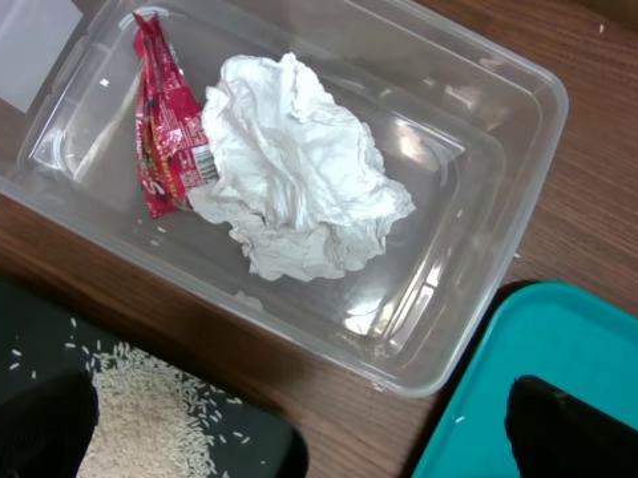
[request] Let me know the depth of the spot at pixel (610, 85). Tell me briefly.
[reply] The z-distance from the camera to the spot at pixel (610, 85) is 34.9 cm.
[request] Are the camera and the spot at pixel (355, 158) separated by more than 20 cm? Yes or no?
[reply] yes
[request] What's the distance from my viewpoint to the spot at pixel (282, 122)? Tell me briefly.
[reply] Along the camera's viewing axis, the spot at pixel (282, 122) is 30.1 cm out.
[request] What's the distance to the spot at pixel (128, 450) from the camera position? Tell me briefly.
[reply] The camera sees the spot at pixel (128, 450) at a depth of 29.7 cm.
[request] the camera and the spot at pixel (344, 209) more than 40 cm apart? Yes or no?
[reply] no
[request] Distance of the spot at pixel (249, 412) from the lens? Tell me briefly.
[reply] The camera sees the spot at pixel (249, 412) at a depth of 30.3 cm.
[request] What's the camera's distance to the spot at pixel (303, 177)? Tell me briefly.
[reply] Relative to the camera, the spot at pixel (303, 177) sits at a depth of 28.8 cm.
